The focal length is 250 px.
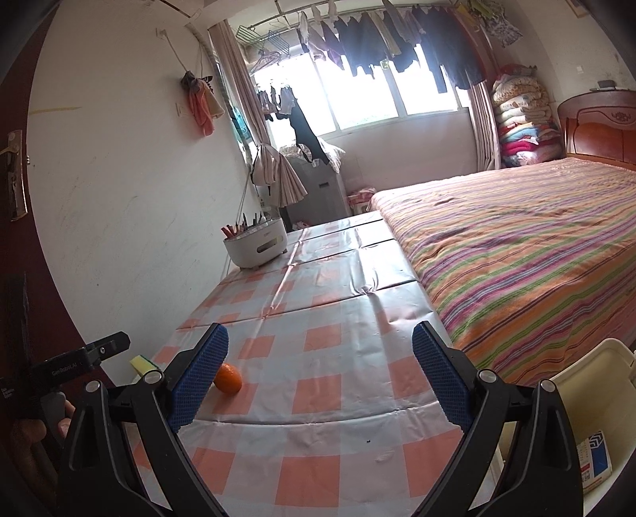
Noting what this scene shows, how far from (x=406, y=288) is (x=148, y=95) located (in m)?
1.262

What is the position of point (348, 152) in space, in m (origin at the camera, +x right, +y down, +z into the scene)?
(0.318, -1.199, 2.515)

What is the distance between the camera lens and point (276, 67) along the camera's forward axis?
1918 mm

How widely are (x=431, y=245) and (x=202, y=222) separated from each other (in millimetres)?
979

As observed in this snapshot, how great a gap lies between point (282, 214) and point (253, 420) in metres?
2.025

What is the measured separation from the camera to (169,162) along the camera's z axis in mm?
871

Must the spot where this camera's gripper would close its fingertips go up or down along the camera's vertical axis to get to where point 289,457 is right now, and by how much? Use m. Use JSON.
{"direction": "down", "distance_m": 0.155}

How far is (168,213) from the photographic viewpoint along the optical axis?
83.9 centimetres

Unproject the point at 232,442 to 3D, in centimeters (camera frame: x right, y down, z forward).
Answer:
(-9.8, 20.4, 20.6)

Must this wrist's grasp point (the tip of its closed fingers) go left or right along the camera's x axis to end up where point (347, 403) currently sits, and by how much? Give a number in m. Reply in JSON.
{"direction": "right", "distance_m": 0.029}

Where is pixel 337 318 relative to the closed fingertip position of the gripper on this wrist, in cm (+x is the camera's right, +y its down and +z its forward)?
(2.8, 5.9, 26.7)

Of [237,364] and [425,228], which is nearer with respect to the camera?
[237,364]

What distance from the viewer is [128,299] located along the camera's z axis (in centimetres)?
58.3

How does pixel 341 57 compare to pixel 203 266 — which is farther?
pixel 341 57

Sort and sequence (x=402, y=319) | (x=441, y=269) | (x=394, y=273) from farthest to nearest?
(x=394, y=273)
(x=441, y=269)
(x=402, y=319)

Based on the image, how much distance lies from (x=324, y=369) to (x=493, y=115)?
9.833 ft

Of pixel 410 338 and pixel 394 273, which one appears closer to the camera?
pixel 410 338

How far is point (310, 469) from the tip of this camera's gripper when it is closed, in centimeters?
15.9

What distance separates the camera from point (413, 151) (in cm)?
241.5

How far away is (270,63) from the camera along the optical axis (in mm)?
1585

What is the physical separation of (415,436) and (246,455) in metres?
0.171

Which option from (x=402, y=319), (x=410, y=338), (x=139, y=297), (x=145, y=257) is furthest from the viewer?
(x=145, y=257)

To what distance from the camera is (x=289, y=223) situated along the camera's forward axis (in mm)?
2256

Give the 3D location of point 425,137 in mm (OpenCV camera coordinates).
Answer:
(1194, -1389, 2341)

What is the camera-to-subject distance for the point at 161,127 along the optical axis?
819mm

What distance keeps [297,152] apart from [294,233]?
3.864ft

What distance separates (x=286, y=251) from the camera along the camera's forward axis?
0.859 m
